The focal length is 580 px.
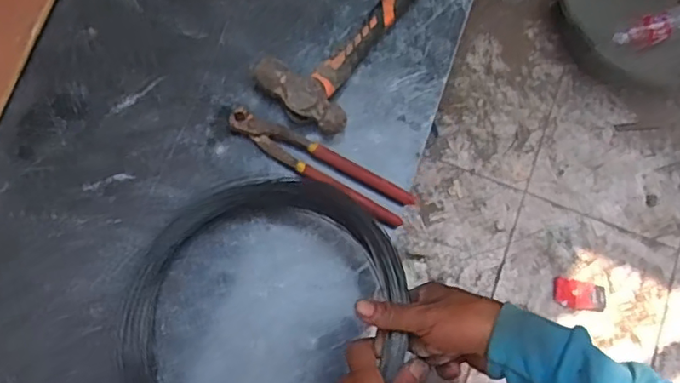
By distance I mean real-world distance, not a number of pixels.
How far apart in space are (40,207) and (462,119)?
1101 millimetres

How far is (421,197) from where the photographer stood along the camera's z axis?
1.46 meters

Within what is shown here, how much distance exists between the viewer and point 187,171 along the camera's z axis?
2.119 ft

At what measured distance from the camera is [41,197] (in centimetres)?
63.1

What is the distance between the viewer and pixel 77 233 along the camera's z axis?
0.62 meters

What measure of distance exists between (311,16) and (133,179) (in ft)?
0.93

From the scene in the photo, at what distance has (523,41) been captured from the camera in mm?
1546

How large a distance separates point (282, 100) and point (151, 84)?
161mm

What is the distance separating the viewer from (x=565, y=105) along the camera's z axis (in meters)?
1.52

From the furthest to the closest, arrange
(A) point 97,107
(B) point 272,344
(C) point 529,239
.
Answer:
(C) point 529,239
(A) point 97,107
(B) point 272,344

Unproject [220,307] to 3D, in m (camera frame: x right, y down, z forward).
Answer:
(-0.129, 0.124, 0.610)

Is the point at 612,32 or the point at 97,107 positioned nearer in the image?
the point at 97,107

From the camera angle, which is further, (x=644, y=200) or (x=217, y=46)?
(x=644, y=200)

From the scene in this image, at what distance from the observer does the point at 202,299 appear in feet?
2.01

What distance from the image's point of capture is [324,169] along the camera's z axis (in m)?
0.64

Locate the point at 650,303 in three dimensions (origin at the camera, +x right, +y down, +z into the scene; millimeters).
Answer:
(731, 266, 1403)

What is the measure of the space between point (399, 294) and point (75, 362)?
0.35 metres

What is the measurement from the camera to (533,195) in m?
1.46

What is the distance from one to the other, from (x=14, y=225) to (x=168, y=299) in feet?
0.62

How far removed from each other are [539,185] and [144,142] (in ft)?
3.57

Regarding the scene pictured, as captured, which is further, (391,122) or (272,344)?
(391,122)

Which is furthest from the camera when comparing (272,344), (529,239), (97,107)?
(529,239)

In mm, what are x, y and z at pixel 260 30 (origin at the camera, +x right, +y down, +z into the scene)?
(-96, -192, 694)
